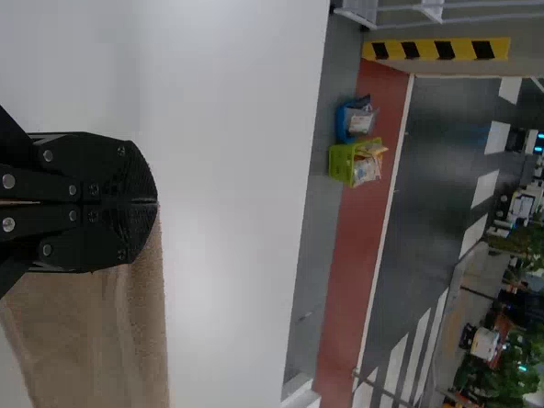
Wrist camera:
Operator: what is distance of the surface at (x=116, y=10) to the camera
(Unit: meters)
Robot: 0.36
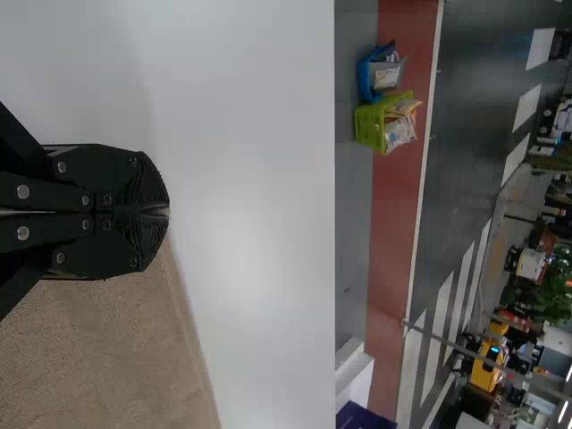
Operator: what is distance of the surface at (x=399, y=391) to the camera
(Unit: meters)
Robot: 4.15
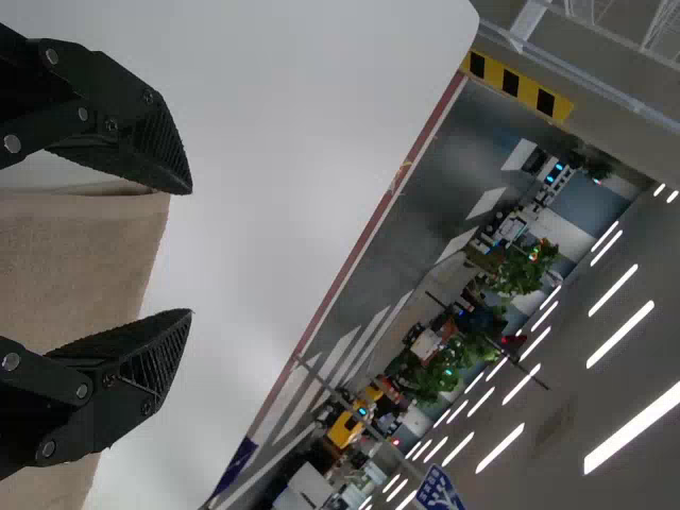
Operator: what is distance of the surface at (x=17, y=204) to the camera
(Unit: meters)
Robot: 0.23
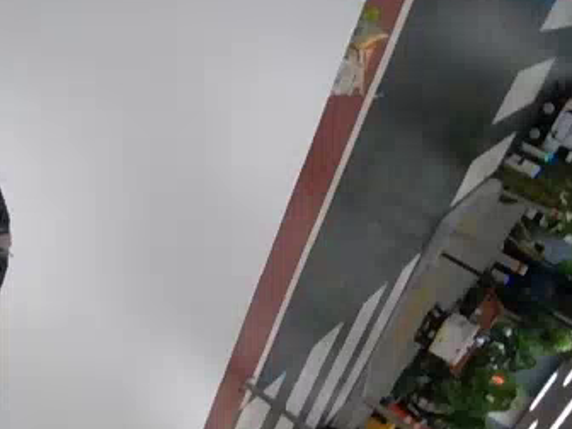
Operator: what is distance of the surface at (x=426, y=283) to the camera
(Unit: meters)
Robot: 7.90
